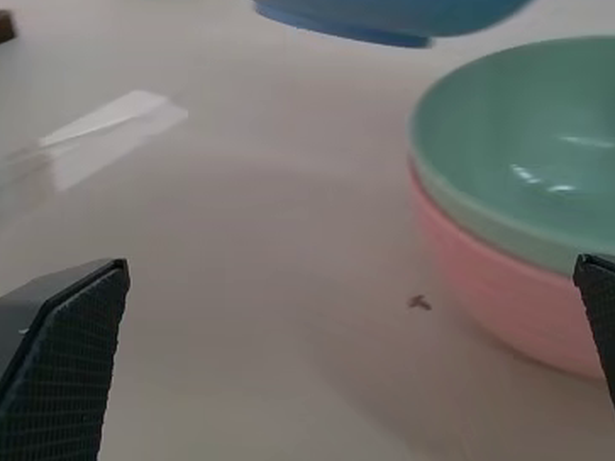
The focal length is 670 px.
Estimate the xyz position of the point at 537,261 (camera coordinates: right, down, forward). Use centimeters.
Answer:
(5.9, 0.8, 17.2)

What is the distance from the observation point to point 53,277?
0.088 m

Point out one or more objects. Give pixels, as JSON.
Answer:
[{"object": "pink bowl", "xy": [553, 316]}]

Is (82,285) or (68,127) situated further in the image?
(68,127)

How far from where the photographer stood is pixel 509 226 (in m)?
0.171

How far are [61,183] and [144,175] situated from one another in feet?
0.142

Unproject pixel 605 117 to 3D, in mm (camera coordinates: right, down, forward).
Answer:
(119, -45, 267)

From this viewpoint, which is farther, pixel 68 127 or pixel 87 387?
pixel 68 127

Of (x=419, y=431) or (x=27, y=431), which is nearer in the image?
(x=27, y=431)

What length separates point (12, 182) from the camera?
34.6cm

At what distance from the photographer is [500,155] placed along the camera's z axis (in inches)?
10.51

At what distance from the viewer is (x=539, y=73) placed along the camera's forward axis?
0.857ft

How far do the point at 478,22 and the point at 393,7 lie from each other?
0.093 feet

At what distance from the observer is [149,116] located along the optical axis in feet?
1.315

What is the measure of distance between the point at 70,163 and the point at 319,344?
19.8 centimetres

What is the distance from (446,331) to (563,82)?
0.113m

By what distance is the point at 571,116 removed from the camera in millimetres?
272

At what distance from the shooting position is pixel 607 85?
0.857 ft
